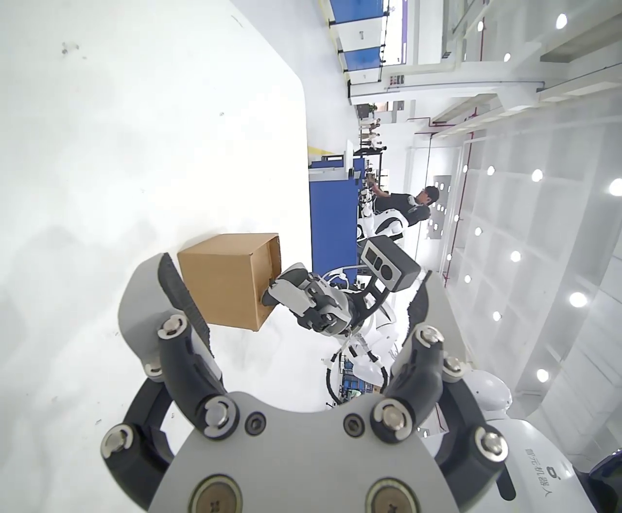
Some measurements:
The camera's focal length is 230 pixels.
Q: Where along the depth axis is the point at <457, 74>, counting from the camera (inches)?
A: Roughly 182.0 inches.
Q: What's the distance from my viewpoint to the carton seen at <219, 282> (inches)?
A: Depth: 8.9 inches.
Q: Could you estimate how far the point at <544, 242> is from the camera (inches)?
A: That's 175.5 inches.
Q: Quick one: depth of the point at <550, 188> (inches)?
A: It's roughly 168.3 inches from the lens.
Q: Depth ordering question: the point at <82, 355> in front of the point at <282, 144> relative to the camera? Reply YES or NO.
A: YES
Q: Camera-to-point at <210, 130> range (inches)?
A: Looks like 10.4 inches.
